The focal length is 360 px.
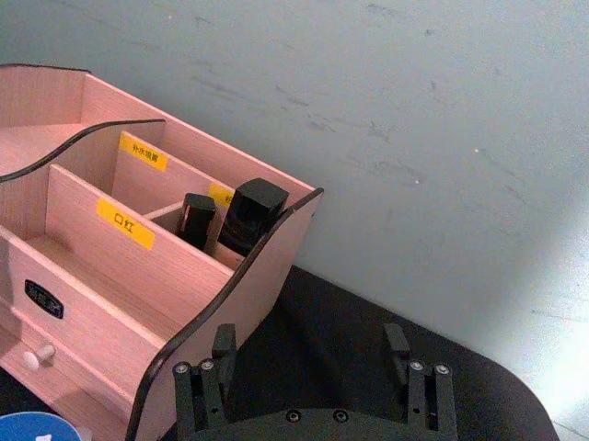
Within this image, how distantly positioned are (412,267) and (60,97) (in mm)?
413

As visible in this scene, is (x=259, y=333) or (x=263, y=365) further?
(x=259, y=333)

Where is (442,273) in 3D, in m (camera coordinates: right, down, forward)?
(0.171, 0.060, 0.412)

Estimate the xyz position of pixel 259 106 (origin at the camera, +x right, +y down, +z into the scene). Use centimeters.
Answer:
(-3.6, -12.7, 39.9)

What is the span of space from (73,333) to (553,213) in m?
0.418

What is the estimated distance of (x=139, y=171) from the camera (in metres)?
0.300

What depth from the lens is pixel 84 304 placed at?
188 mm

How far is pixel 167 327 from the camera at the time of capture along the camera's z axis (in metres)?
0.243

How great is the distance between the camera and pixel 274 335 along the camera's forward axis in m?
0.332

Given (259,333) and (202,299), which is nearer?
(202,299)

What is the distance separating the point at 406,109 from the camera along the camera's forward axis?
36.0 centimetres

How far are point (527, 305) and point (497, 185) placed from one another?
14.6 cm

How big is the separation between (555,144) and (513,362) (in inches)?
10.18

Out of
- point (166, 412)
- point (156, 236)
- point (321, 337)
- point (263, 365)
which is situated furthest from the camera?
point (321, 337)

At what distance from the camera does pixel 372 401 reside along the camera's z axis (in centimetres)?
31.2

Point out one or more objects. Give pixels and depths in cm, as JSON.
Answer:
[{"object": "box", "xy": [111, 266], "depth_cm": 25.7}]

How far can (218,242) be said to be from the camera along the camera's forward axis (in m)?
0.242

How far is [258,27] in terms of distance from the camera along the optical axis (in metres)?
0.370
